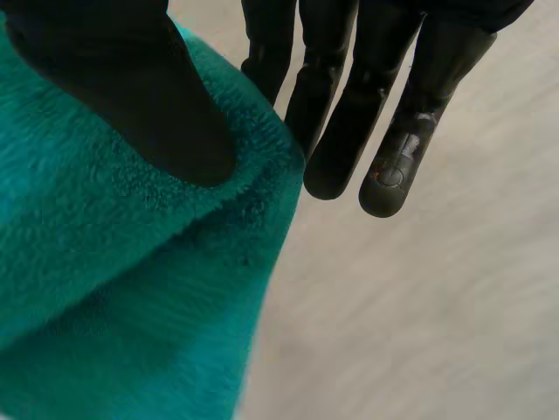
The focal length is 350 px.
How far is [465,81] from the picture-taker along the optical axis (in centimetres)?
52.2

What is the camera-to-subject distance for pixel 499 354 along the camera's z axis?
50.9cm

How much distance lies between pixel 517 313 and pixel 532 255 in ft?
0.292

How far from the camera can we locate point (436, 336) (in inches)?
21.03

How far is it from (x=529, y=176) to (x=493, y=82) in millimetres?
149

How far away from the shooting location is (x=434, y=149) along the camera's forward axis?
1.758 ft

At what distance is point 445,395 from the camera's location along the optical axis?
53.0 centimetres

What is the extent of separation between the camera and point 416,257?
54.4cm

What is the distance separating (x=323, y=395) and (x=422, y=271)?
269 millimetres

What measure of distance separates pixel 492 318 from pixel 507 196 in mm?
183

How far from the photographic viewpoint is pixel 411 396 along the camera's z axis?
544mm

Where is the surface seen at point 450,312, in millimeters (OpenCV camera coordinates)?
(269, 163, 529)

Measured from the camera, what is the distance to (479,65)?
1.694 feet

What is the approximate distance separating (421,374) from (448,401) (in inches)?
2.08

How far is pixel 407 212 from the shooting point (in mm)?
548

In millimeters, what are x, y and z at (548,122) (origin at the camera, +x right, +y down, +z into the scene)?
(392, -121, 490)

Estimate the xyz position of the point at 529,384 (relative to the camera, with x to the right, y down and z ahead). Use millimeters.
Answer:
(369, 258, 496)

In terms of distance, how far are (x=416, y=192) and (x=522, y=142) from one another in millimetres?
164
